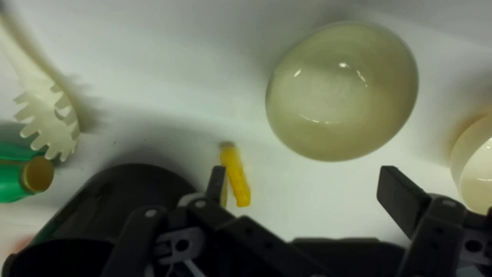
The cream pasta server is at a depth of 19 centimeters.
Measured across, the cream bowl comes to 8 centimeters.
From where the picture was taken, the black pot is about 20 centimeters away.
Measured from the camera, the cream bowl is 18 centimeters away.
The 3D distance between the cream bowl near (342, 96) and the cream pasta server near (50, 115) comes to 20 centimeters.
